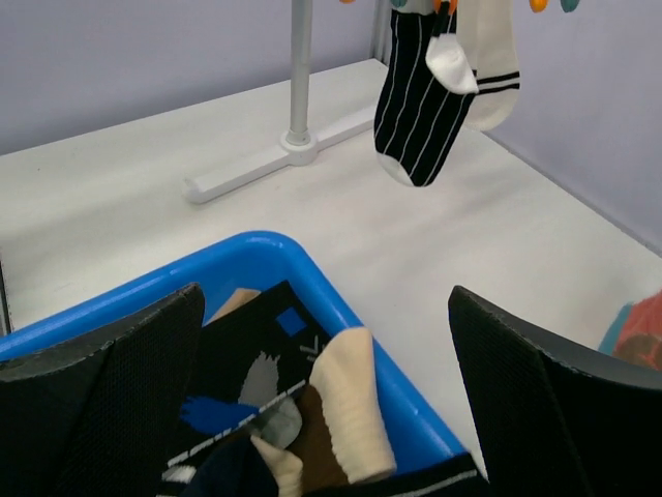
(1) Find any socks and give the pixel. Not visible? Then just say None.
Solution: x=419, y=93
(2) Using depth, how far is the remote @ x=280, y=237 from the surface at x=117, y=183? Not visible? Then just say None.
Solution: None
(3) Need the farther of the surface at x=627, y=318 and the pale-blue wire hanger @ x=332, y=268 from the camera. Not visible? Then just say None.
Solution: None
